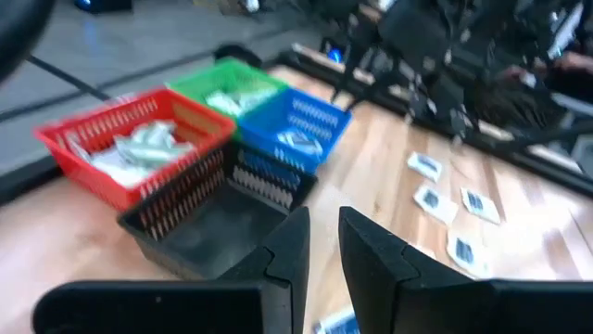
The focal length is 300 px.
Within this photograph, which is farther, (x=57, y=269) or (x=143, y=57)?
(x=143, y=57)

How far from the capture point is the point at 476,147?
0.608 metres

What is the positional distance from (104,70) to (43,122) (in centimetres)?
70.4

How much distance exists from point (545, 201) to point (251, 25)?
3.850m

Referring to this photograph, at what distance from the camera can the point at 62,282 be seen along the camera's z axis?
0.222 meters

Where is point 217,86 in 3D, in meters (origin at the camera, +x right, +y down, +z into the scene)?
(-0.128, -0.131, 0.474)

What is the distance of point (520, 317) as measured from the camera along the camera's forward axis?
0.119 ft

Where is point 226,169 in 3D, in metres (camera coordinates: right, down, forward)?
(-0.081, 0.000, 0.338)

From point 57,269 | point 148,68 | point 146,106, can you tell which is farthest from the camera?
point 148,68

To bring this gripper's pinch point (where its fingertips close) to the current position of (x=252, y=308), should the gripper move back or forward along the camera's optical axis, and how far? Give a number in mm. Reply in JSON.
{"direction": "back", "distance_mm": 74}

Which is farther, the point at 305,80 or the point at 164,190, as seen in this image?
the point at 305,80

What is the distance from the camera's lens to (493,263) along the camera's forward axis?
1.185 ft

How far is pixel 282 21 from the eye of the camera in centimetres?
418.6

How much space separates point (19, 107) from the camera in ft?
5.141

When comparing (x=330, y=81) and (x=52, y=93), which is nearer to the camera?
(x=330, y=81)

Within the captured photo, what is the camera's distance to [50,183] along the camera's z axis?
0.284 metres

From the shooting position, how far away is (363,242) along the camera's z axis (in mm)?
78

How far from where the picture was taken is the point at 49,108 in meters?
1.624

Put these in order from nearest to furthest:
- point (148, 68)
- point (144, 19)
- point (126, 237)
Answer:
point (126, 237), point (148, 68), point (144, 19)

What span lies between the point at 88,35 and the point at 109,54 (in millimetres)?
354

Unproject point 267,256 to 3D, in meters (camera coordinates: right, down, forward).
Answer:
(-0.007, 0.020, 0.068)

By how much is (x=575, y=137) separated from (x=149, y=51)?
9.092 ft

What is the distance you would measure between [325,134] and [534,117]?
1.818 metres

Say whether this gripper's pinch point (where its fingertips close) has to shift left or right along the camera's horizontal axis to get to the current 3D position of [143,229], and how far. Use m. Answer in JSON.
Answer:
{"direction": "left", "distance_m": 0.134}

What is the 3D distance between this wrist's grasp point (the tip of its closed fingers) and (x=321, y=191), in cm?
27.4

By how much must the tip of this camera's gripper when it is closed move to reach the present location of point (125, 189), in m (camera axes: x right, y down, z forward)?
(-0.146, -0.003, 0.125)

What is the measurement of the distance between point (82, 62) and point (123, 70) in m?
0.267
